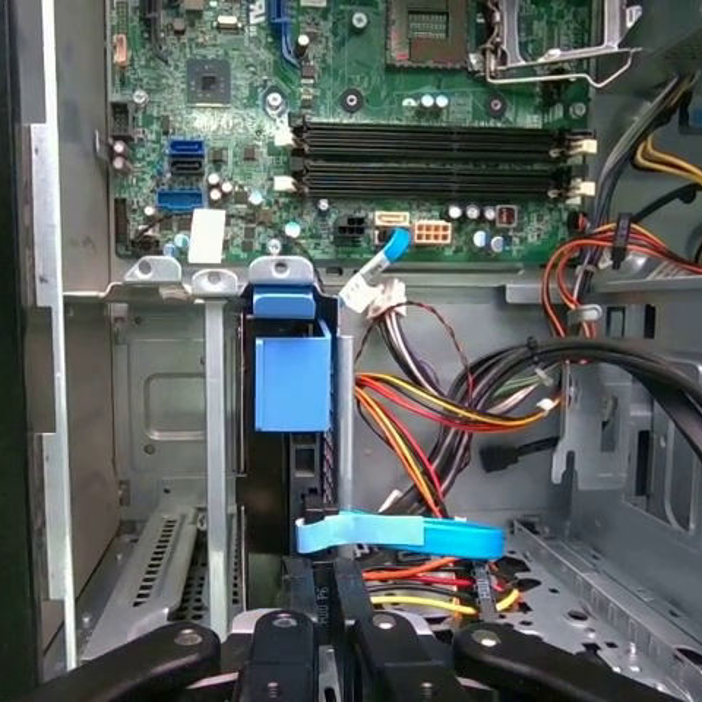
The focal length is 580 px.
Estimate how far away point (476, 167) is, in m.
0.291
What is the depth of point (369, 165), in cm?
28.8
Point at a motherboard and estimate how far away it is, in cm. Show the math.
Position in the image: (331, 123)
Edge pixels: (108, 133), (585, 133)
Apparent size = 585 - 108 = 477 px
True size ≈ 23.5 cm
Depth = focal length × true size / apparent size = 580 × 23.5 / 477 = 28.6 cm
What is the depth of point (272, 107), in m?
0.287
